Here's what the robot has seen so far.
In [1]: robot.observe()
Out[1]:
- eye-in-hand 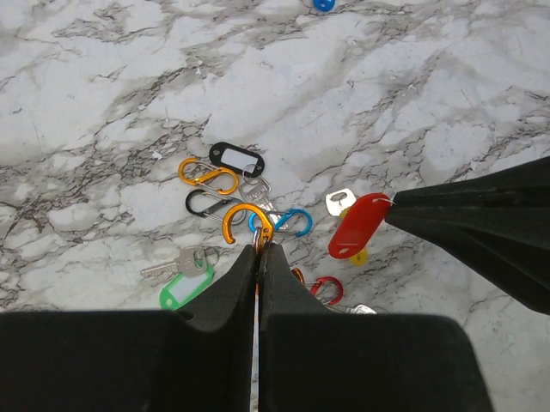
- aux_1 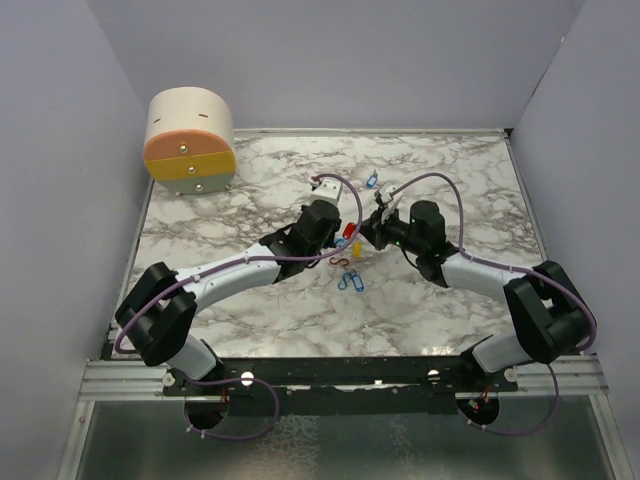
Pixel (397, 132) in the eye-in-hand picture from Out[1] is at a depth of 30.1 cm.
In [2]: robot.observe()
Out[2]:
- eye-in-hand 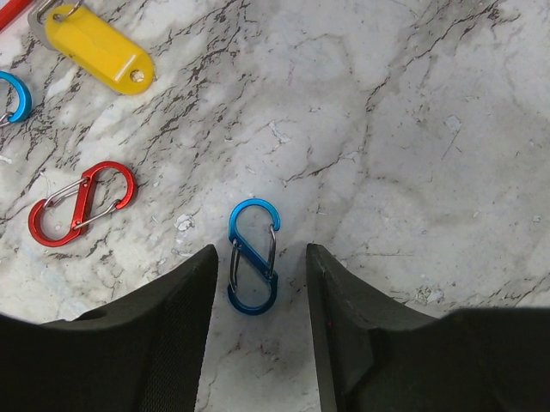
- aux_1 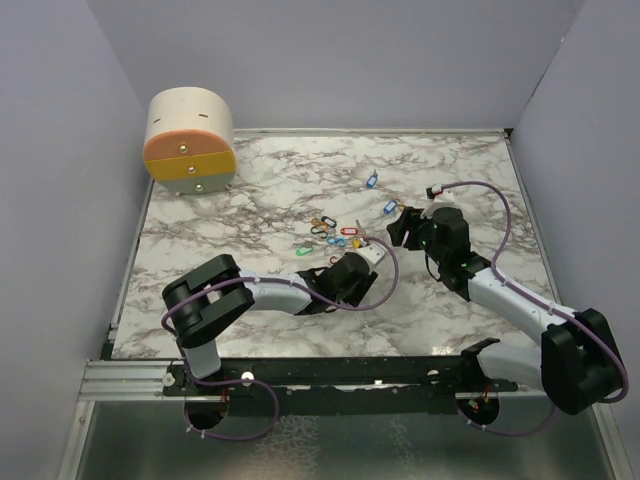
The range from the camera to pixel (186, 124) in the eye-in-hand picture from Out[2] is 15.1 cm.
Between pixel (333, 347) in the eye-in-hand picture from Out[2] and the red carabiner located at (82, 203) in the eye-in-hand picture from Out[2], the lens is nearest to pixel (333, 347) in the eye-in-hand picture from Out[2].
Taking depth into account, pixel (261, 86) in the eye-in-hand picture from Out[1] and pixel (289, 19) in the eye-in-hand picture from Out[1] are 7.6 cm apart.
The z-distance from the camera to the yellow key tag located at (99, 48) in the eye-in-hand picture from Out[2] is 14.4 cm.
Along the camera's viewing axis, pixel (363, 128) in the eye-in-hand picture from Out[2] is 15.2 cm out.
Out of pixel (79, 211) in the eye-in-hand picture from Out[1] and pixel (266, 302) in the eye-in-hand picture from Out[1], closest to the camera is pixel (266, 302) in the eye-in-hand picture from Out[1].
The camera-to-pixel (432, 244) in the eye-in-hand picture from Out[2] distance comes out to 15.3 cm.
